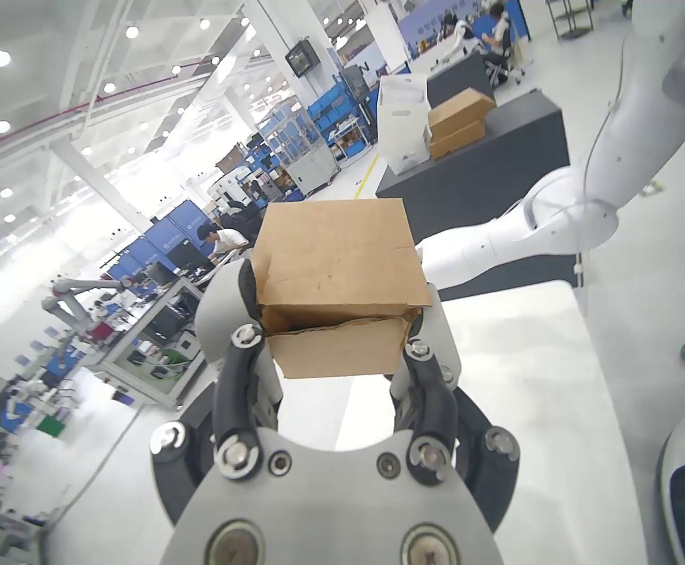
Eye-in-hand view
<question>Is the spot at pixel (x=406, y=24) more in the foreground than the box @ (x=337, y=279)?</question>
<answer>nope</answer>
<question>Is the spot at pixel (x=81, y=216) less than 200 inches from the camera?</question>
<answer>nope</answer>
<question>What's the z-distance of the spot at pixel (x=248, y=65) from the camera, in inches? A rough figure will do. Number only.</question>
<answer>258</answer>
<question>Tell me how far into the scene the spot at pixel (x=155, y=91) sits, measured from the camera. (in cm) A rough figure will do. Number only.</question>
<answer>623</answer>
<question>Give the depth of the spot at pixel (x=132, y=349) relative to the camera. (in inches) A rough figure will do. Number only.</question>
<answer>102</answer>
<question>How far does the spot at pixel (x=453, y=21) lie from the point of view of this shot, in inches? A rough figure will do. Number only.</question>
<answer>160</answer>
